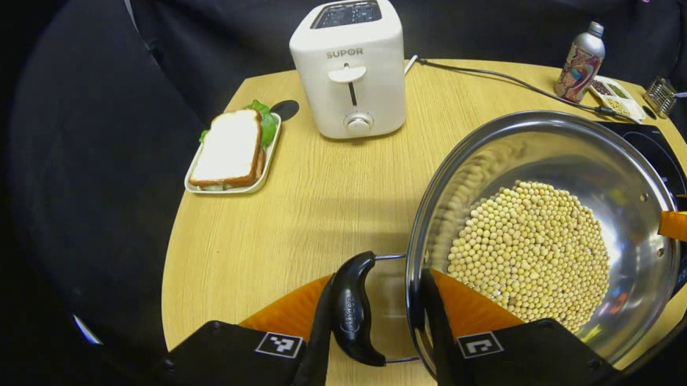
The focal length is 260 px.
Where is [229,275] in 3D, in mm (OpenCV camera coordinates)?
(-128, 103, 243)

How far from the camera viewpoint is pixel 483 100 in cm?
32.1

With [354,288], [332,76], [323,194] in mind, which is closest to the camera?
[354,288]

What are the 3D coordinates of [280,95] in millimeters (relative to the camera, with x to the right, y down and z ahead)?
(-118, -190, 402)

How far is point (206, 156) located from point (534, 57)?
2.436 ft

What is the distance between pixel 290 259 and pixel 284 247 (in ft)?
0.055

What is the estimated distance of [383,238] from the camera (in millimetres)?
243

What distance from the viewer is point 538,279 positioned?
0.469ft

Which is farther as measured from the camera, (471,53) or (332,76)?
(471,53)

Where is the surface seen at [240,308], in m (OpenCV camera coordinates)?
(-0.112, 0.137, 0.221)

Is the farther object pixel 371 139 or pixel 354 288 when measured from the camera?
pixel 371 139

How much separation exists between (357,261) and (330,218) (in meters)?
0.133

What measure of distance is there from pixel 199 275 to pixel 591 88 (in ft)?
2.422

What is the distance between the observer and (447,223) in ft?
0.554

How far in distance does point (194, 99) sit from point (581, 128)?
0.737 metres

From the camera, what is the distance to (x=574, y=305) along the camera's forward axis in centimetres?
11.8

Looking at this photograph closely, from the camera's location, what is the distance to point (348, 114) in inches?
10.78

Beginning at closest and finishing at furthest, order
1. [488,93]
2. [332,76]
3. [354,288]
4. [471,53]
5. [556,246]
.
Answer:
[354,288]
[556,246]
[332,76]
[488,93]
[471,53]

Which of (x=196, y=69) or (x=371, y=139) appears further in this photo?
(x=196, y=69)

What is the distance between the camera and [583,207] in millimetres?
153

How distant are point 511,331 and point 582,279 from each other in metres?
0.155

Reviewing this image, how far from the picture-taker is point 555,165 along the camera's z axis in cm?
15.9

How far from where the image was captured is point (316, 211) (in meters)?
0.271
